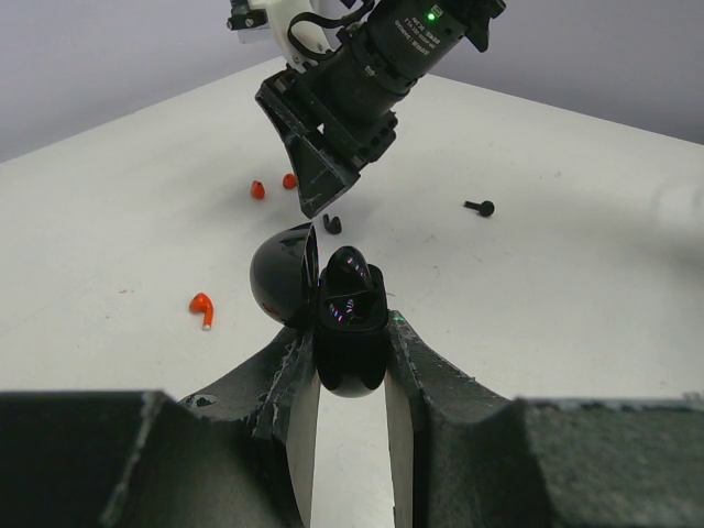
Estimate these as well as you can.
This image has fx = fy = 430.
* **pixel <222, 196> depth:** 18.0 inches.
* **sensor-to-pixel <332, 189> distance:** 14.0 inches.
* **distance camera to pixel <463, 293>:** 14.3 inches.
